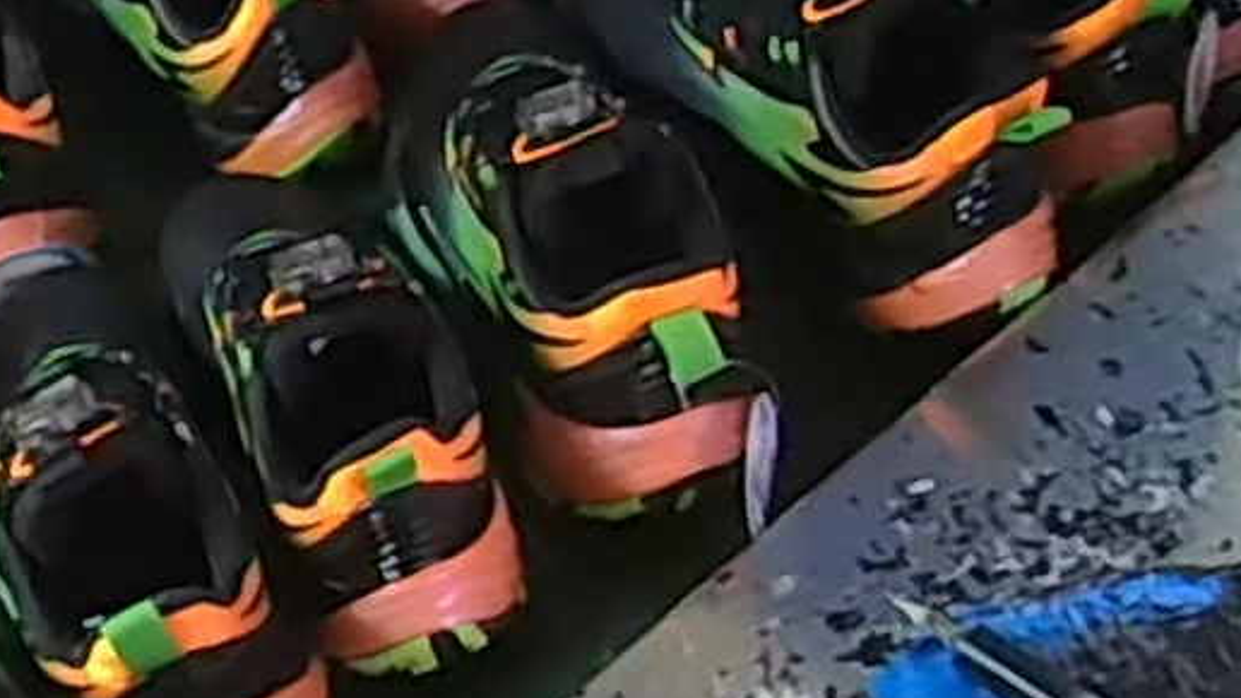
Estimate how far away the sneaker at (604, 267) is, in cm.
66.1
